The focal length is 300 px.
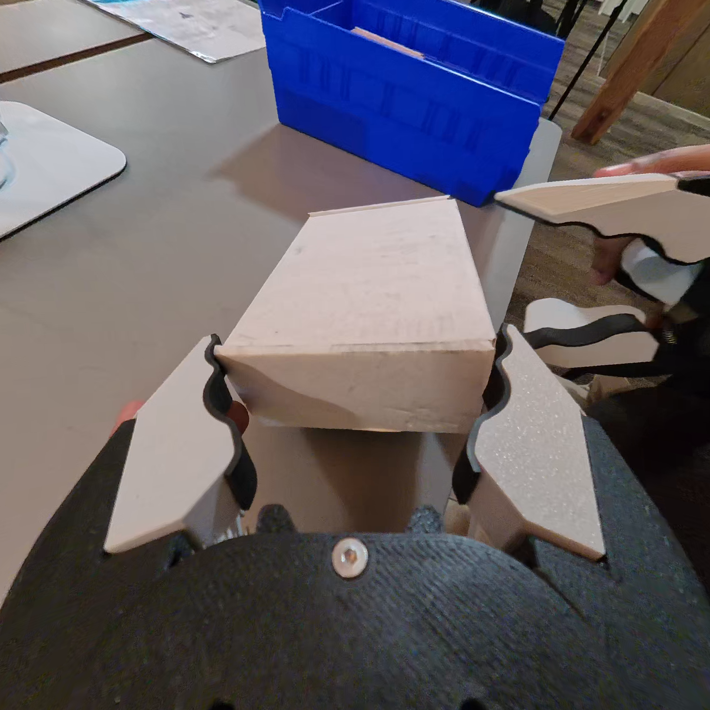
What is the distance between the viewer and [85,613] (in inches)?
1.85

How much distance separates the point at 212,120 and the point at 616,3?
243.10 inches

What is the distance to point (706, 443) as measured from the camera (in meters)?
0.193

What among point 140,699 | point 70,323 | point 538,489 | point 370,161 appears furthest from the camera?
point 370,161

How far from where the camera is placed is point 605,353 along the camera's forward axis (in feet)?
0.565

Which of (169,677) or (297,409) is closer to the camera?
(169,677)

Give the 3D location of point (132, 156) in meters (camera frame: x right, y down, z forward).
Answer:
(-0.222, -0.198, 0.298)

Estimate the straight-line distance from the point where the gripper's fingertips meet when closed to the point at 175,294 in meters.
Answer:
0.161

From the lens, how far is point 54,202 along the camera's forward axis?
0.250 metres

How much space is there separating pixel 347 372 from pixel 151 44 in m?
0.602

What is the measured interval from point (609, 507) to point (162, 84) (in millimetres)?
561

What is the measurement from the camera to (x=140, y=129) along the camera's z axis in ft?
1.049

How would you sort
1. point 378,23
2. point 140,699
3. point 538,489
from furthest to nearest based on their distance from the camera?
point 378,23 > point 538,489 > point 140,699

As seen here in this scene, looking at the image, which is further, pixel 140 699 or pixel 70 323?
pixel 70 323

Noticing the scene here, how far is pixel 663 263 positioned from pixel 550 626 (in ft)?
0.650

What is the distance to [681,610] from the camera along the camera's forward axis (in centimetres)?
4.8

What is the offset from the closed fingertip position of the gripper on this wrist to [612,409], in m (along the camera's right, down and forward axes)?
(0.221, 0.062, 0.103)

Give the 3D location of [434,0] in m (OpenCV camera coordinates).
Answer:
(0.097, -0.433, 0.364)

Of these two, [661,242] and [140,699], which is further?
[661,242]

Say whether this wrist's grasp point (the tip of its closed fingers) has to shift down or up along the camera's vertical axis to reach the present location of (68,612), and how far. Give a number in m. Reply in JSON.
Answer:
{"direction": "down", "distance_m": 0.055}

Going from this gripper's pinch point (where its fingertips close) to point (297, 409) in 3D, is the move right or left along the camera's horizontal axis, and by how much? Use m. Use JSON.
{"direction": "left", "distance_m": 0.026}

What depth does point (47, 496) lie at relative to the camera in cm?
15.8

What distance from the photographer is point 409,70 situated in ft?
0.869

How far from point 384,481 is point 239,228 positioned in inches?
9.71

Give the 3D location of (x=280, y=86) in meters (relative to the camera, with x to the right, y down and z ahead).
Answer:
(-0.082, -0.296, 0.328)

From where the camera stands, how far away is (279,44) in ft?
0.967

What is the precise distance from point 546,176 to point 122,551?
21.08 inches
